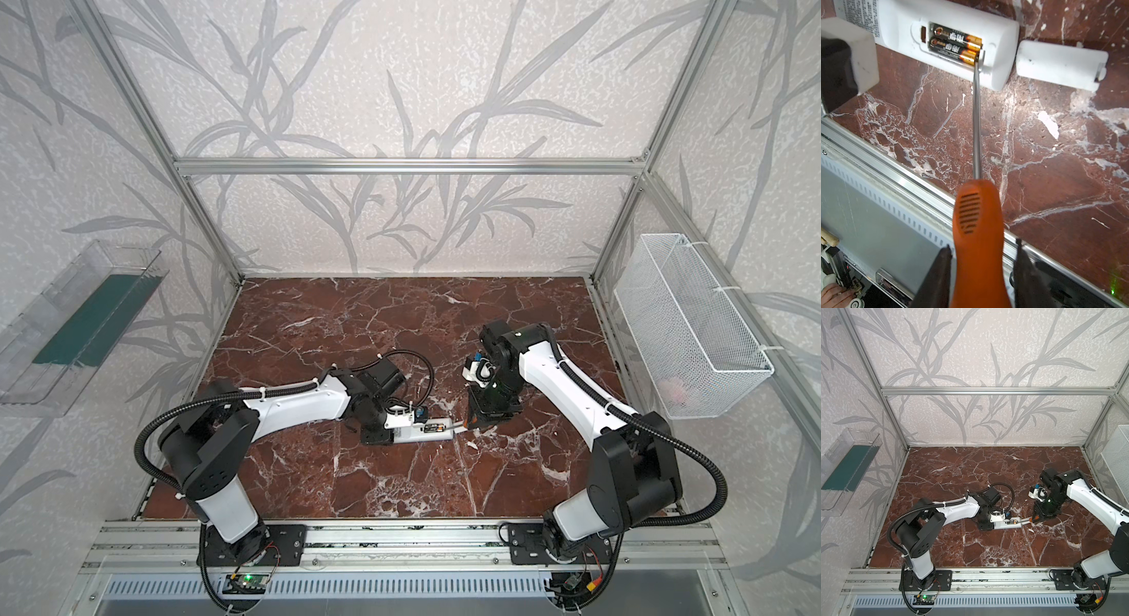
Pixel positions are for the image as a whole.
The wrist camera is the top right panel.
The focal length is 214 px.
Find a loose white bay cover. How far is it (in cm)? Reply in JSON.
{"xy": [1058, 65], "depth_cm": 15.2}
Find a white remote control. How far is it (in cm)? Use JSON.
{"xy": [902, 23], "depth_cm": 17.7}
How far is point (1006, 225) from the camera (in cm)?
26.8
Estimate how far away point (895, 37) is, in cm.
18.7
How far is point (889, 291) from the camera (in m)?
0.587
